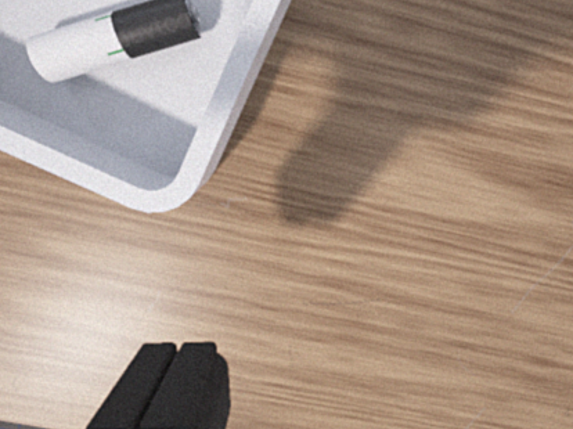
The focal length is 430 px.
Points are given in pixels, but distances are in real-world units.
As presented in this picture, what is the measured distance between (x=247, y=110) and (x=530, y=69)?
101mm

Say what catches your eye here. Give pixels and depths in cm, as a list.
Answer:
- battery (115, 36): 12.8 cm

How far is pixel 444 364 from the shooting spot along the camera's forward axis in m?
0.175

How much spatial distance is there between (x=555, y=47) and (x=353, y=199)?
0.088 metres

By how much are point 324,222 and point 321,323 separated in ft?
0.138

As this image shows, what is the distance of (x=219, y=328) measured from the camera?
6.76 inches

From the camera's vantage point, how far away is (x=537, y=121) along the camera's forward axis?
0.149 metres

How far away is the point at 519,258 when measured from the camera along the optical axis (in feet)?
0.534

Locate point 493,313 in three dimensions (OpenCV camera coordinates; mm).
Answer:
(84, 40, 169)

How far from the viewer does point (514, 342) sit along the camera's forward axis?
0.172m

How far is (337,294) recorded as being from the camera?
16.7cm

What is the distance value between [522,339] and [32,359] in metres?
0.199

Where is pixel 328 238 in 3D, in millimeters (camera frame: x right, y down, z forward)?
(16, 9, 162)

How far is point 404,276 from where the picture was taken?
0.165m

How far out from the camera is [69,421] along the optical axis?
183mm
